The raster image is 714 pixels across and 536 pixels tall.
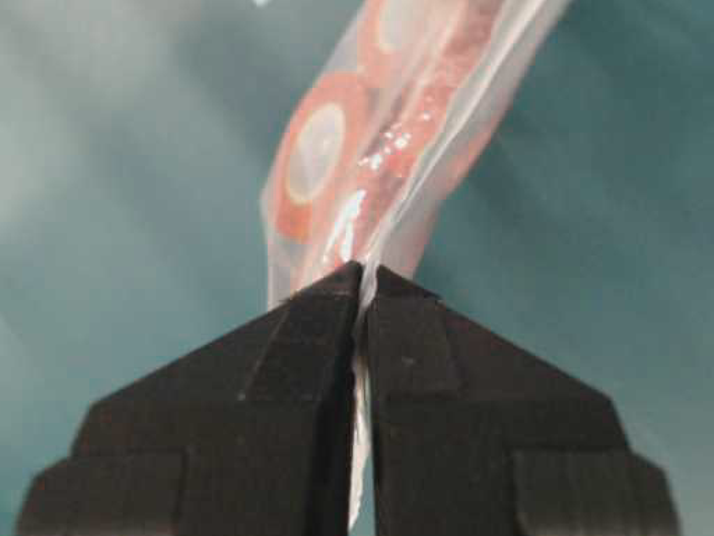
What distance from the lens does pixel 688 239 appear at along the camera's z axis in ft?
0.966

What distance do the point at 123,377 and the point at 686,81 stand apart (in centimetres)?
25.7

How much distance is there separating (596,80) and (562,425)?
0.236 m

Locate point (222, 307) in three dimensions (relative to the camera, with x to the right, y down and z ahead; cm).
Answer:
(-5.5, 1.6, 37.1)

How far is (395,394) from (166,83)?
295 millimetres

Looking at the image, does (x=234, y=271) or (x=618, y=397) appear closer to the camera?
(x=618, y=397)

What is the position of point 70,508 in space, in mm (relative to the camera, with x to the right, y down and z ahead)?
(-25, 21, 79)

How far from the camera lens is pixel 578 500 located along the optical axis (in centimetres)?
7.7

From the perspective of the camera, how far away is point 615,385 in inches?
12.29

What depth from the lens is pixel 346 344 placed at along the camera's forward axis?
0.399 feet

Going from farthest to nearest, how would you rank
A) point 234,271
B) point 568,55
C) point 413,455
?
point 234,271 > point 568,55 > point 413,455

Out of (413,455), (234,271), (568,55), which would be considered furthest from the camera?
(234,271)

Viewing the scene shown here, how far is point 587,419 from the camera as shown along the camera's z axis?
0.277ft

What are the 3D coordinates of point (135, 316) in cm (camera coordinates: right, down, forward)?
(-9.4, 2.1, 38.9)

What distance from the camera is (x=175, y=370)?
101 mm

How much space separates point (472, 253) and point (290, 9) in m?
0.113

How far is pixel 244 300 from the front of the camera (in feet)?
1.200

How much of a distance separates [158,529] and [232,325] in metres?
0.294

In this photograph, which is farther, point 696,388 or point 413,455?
point 696,388

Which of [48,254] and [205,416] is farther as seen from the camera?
[48,254]

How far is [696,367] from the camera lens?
300mm

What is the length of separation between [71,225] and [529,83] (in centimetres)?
20.7

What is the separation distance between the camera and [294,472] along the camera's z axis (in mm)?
86
